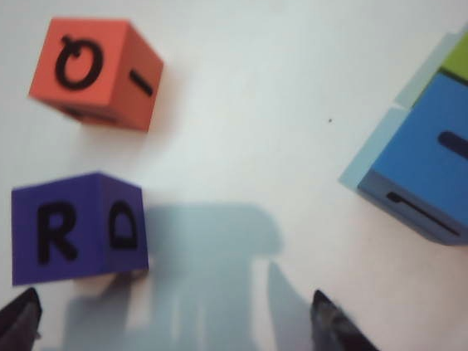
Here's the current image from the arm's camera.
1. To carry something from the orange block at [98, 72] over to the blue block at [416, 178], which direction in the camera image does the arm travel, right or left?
right
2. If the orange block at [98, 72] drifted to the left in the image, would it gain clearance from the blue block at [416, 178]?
yes
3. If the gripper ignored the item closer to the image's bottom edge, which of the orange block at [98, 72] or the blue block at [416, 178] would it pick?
the orange block
